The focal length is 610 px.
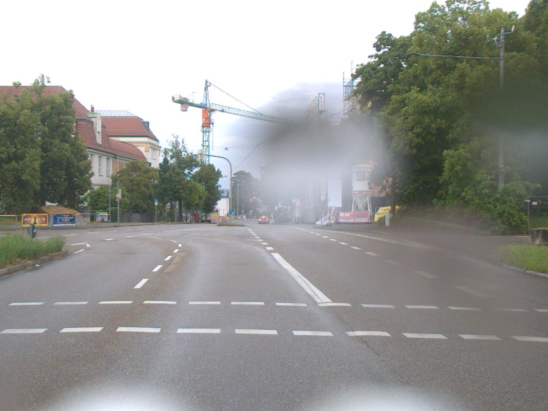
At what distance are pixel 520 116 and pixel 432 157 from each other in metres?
5.62

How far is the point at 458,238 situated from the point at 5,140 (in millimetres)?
35887

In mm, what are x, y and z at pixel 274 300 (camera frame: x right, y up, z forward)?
(4, -1466, 9911)

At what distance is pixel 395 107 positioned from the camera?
41809 millimetres

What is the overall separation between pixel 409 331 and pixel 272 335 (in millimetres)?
1809

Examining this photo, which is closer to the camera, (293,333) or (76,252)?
(293,333)

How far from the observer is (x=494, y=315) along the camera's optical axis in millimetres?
9183

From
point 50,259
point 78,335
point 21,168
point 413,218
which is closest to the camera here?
point 78,335

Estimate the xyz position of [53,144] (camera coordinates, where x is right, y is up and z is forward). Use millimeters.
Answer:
(-21297, 5591, 58307)

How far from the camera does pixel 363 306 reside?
964cm

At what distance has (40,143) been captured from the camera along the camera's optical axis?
5307cm

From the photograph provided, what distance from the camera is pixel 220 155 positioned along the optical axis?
2130 inches

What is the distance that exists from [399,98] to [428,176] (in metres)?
5.51

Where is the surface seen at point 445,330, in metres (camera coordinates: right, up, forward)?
(2.18, -1.51, 7.94)

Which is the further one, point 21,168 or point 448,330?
point 21,168

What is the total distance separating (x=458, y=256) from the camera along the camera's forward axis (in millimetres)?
20435

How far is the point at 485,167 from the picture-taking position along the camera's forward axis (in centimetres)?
3517

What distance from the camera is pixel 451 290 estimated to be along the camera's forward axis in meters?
12.3

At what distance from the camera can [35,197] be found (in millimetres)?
57272

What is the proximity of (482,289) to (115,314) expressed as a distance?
7430 millimetres

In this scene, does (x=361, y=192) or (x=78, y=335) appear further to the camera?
(x=361, y=192)

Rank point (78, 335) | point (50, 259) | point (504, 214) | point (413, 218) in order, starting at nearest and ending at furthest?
point (78, 335)
point (50, 259)
point (504, 214)
point (413, 218)

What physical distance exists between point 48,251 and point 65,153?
41.4m
